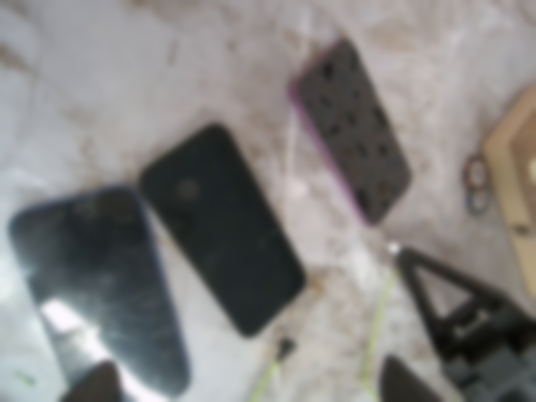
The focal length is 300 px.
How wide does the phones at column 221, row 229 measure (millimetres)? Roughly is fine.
70
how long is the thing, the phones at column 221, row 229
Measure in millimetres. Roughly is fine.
144
